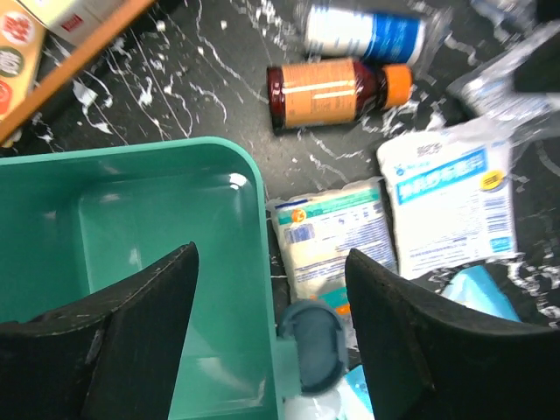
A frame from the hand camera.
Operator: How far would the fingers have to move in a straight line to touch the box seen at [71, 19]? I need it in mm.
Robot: 203 millimeters
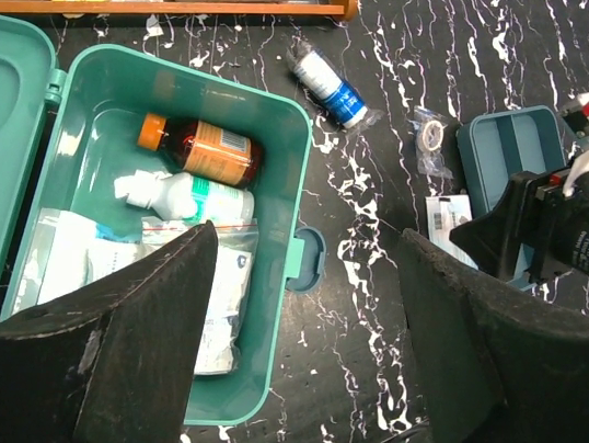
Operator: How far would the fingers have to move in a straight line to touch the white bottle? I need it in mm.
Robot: 216 millimeters
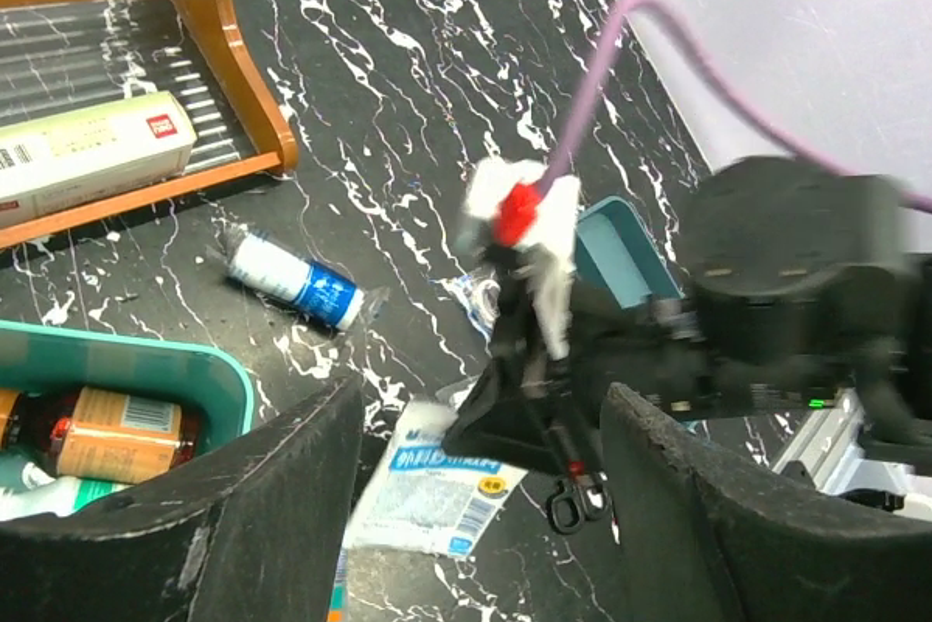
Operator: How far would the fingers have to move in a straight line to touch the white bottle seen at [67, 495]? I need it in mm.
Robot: 246 millimeters
